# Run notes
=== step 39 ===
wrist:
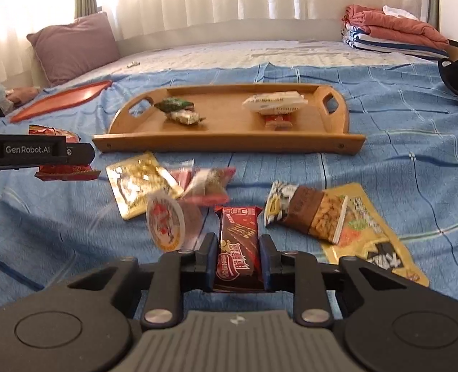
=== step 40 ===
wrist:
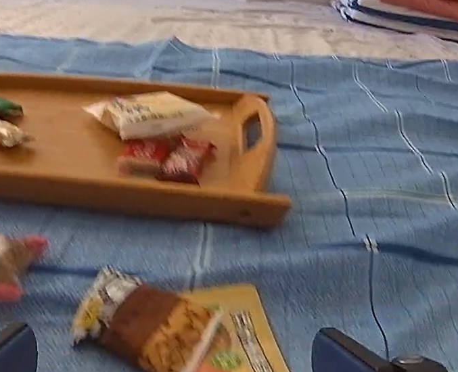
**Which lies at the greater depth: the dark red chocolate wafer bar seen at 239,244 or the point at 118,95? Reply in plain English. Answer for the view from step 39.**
Comparing the dark red chocolate wafer bar seen at 239,244 with the point at 118,95, the object at greater depth is the point at 118,95.

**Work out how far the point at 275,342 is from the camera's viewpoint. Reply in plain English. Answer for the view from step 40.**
The point at 275,342 appears at a camera distance of 25.6 cm.

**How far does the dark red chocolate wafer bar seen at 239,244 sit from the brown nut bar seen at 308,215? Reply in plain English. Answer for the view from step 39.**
distance from the brown nut bar seen at 308,215 to the dark red chocolate wafer bar seen at 239,244 is roughly 10.3 cm

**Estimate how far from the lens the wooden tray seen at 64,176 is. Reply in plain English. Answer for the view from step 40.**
The distance between the lens and the wooden tray seen at 64,176 is 34.4 cm.

